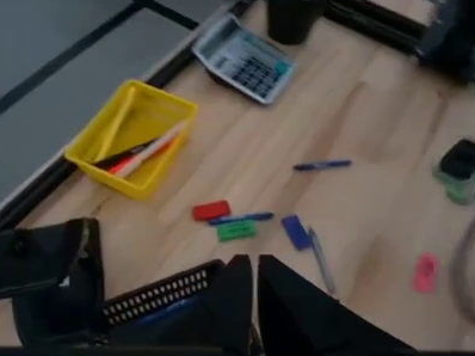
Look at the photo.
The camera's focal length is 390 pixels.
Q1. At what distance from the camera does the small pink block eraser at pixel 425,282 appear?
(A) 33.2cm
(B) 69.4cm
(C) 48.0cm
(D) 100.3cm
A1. C

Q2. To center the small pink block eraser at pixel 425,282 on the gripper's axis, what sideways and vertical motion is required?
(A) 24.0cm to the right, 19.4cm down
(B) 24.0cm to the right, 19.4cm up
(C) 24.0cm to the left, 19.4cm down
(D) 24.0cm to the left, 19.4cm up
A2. A

